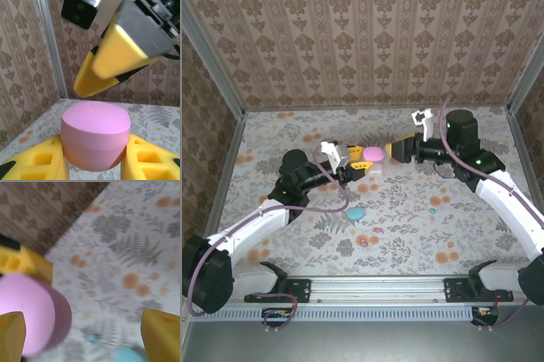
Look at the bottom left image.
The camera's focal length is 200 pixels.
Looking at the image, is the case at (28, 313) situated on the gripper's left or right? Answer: Left for the case at (28, 313).
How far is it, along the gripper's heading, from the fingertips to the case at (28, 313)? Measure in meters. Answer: 0.021 m.
